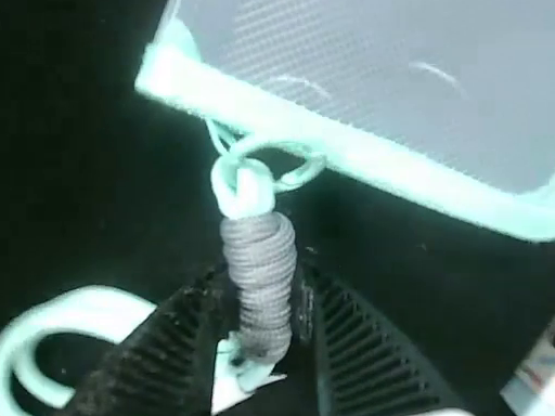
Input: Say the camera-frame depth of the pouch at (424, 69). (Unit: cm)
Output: 14.0 cm
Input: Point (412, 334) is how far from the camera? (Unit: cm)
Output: 15.5 cm
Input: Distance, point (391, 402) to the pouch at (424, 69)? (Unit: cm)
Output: 9.6 cm
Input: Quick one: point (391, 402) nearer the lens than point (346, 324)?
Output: Yes
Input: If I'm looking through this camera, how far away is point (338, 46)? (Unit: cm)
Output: 14.0 cm
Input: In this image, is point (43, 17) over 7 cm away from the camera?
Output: Yes
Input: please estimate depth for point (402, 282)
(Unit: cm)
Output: 15.2 cm
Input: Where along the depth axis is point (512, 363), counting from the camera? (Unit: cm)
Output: 15.5 cm
